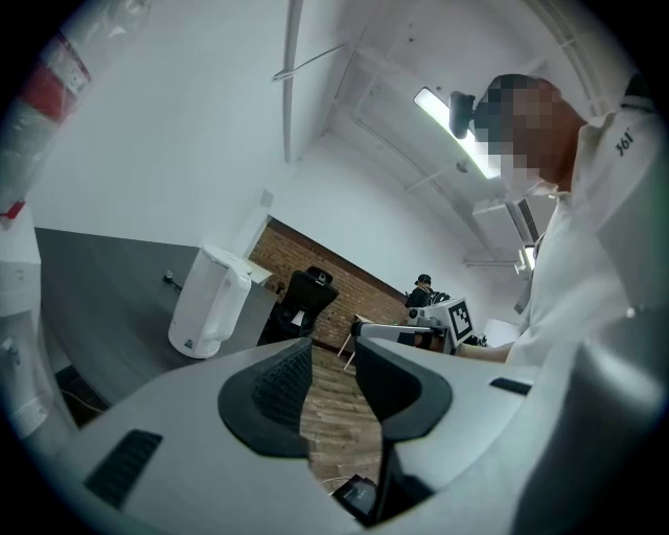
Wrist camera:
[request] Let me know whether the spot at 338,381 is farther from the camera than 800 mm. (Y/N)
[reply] Y
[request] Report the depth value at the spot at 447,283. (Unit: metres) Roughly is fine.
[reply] 2.79 m
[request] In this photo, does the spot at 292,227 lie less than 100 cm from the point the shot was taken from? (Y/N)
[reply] N
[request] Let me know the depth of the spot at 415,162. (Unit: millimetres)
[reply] 2011 mm
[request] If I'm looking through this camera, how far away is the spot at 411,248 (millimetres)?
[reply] 2527 mm
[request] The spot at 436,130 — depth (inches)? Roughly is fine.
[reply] 55 in
